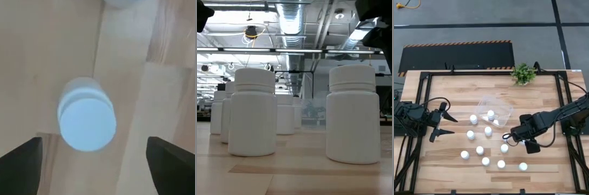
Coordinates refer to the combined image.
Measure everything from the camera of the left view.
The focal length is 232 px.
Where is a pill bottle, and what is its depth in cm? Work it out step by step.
Location: (87, 115)
Edge pixels: (58, 120), (113, 108)
Size in the image = √((113 - 58)² + (120 - 108)²) = 56 px
Physical size ≈ 3.4 cm
Distance = focal length · physical size / size in the image = 232 · 3.4 / 56 = 14.1 cm
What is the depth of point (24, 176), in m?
0.078
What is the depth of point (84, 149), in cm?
14.7
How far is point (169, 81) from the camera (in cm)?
20.7
